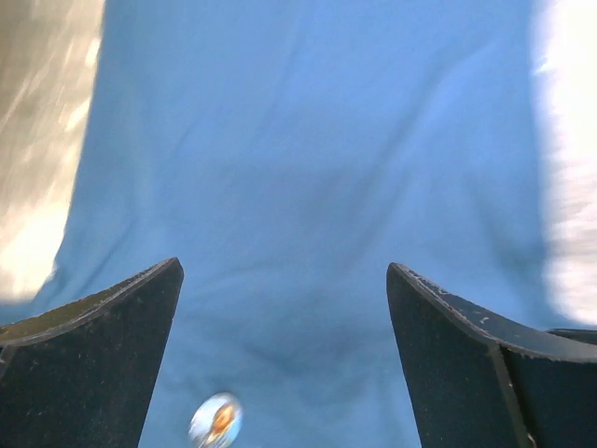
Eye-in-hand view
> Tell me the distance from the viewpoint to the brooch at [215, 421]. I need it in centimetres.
30.0 cm.
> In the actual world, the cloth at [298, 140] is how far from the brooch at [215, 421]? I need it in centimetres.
25.7 cm.
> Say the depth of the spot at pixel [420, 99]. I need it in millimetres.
384 mm.
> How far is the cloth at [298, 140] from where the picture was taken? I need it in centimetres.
34.7 cm.
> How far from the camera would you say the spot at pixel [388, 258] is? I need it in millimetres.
353 mm.
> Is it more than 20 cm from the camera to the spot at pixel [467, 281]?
Yes.
